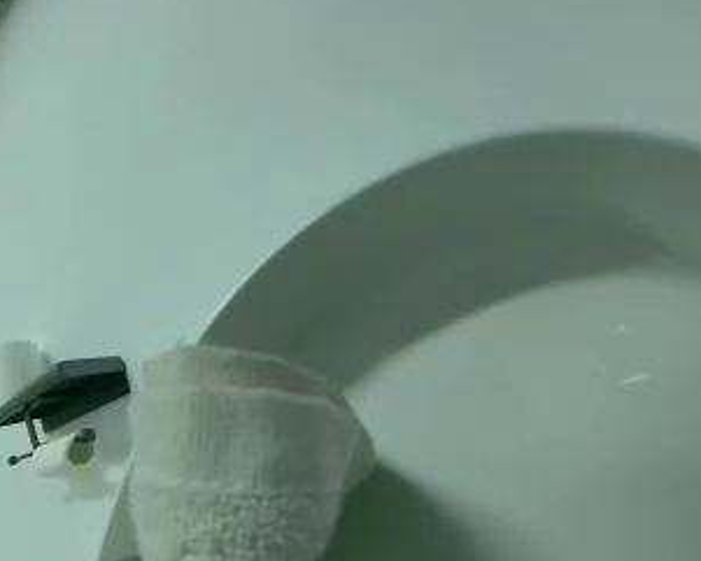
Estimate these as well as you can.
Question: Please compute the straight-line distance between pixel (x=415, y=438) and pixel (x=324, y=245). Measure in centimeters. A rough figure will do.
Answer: Looks like 8 centimeters.

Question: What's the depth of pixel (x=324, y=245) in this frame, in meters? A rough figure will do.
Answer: The camera is 0.12 meters from pixel (x=324, y=245).

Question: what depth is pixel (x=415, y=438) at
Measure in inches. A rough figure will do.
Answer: 5 inches, roughly.

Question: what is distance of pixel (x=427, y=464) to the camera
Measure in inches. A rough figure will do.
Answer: Estimated at 5 inches.

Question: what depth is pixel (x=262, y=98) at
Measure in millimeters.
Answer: Roughly 332 millimeters from the viewpoint.

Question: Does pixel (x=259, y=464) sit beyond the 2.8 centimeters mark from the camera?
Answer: yep

